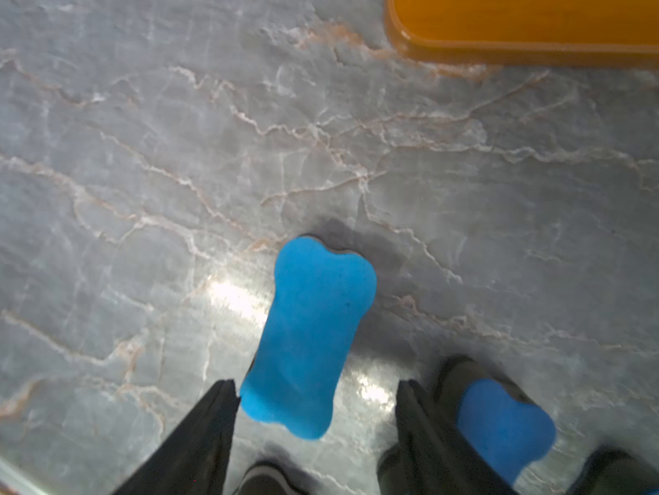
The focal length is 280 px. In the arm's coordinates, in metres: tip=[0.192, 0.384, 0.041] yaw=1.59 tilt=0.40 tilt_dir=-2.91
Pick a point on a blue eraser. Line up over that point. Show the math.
Blue eraser: pixel (314, 334)
Where the gripper would land: (316, 387)
Error right in the picture: about -0.001 m
Error up in the picture: about 0.019 m
Picture right, in the arm's axes = (cos(yaw), sin(yaw)) = (cos(1.59), sin(1.59)) = (-0.019, 1.000)
Picture up, in the arm's axes = (-sin(yaw), cos(yaw)) = (-1.000, -0.019)
Move = error right * picture right + error up * picture up = -0.001 * (-0.019, 1.000) + 0.019 * (-1.000, -0.019) = (-0.019, -0.001) m
Goal = tip + move = (0.192, 0.384) + (-0.019, -0.001) = (0.173, 0.383) m
Distance to move = sqrt((-0.019)^2 + (-0.001)^2) = 0.019 m
Lined up before the move (within 0.02 m)? 0.019 < 0.02, so yes
